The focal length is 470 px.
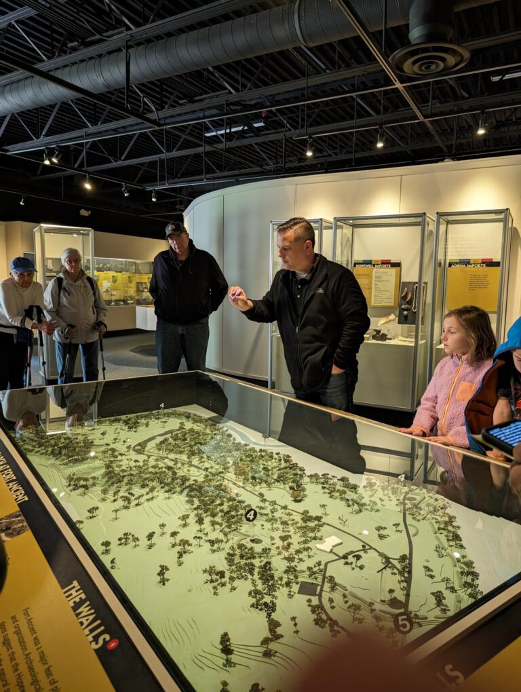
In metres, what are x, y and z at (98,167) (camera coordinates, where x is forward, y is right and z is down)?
(10.84, -3.76, -4.13)

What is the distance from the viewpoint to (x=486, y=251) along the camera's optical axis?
5.25 metres

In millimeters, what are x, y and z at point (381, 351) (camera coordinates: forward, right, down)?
(5738, 1489, 71)

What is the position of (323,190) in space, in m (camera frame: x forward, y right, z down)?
(6.39, 0.87, -2.13)

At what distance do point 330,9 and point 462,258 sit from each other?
287cm

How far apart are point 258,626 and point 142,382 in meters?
2.13

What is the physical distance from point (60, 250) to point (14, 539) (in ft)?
27.1

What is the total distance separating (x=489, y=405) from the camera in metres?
1.83

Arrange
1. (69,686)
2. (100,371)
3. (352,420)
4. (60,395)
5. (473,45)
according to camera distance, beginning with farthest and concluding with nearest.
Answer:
(100,371), (473,45), (60,395), (352,420), (69,686)

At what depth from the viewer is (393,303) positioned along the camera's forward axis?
5785mm

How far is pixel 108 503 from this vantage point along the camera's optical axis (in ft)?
4.65

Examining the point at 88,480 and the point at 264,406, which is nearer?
the point at 88,480

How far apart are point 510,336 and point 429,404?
3.13ft

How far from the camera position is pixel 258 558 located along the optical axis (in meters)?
1.16

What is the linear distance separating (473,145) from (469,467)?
11.1 metres

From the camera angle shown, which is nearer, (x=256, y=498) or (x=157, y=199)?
(x=256, y=498)

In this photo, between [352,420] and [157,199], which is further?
[157,199]

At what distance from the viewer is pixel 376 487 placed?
1.51 meters

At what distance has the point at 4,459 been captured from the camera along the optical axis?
5.21 ft

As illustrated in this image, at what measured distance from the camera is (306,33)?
13.9ft

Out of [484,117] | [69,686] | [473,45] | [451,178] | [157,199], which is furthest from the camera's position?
[157,199]

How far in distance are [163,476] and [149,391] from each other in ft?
3.64

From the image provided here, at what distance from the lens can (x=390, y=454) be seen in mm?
1693
